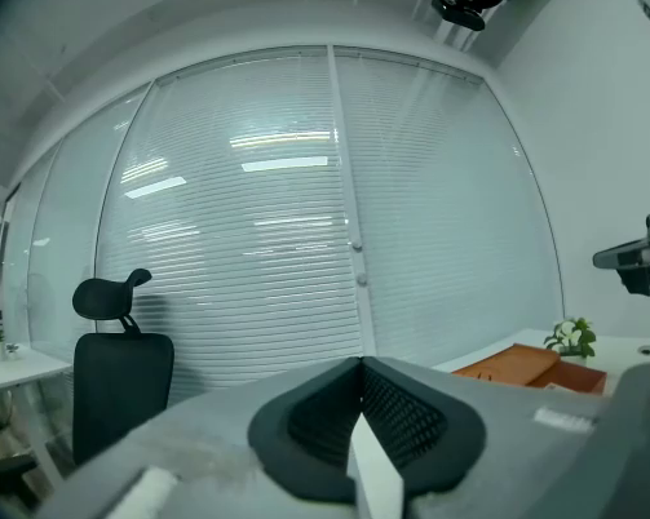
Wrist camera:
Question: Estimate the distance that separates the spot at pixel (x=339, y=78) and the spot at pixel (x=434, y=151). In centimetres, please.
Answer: Best guess: 55.0cm.

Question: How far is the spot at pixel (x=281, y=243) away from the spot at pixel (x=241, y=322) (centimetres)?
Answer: Roughly 26.7cm in a straight line.

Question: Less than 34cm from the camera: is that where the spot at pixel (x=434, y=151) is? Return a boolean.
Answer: False

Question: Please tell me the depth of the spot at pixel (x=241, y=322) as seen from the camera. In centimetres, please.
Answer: About 56.2cm.

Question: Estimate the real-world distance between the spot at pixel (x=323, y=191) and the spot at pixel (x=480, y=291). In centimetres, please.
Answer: Around 66.6cm.

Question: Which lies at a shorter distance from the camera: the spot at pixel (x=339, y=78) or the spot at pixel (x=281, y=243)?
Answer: Closer: the spot at pixel (x=281, y=243)

